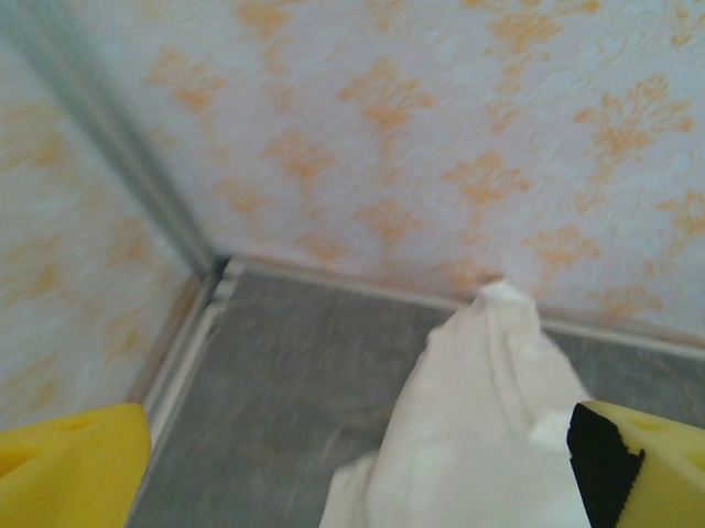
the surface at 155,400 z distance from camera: 42.6 centimetres
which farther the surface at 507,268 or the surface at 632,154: the surface at 507,268
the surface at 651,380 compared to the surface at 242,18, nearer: the surface at 242,18
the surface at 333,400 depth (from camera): 39.4 centimetres
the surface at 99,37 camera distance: 28.4 centimetres
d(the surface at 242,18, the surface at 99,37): 11.1 centimetres
